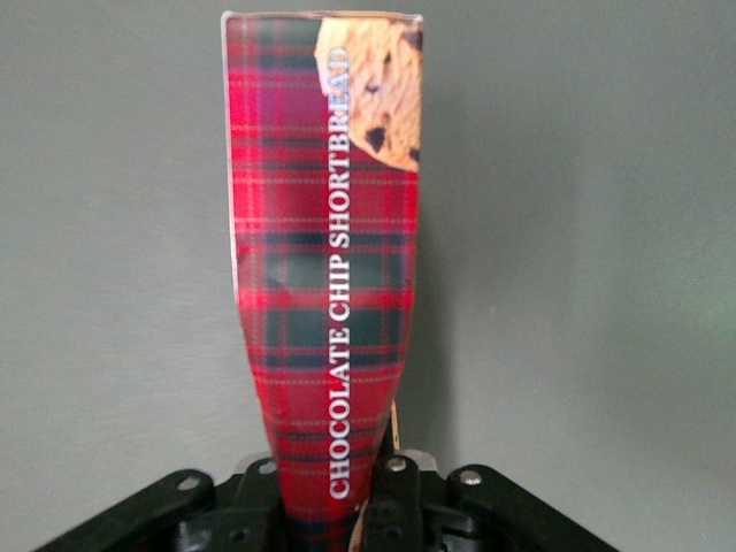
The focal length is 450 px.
Operator: Need depth of point (83, 454) from the camera. [inches]
Robot: It's 8.1 inches away.
Operator: Say the depth of the red cookie box @ (329, 265). [inches]
Robot: The red cookie box @ (329, 265) sits about 3.4 inches away.
Operator: How far into the scene is point (209, 496), counting from the camera in inches?
Robot: 4.4 inches or so.
Operator: What's the distance to point (133, 248) from the camera position in inches?
Robot: Close to 7.6 inches.
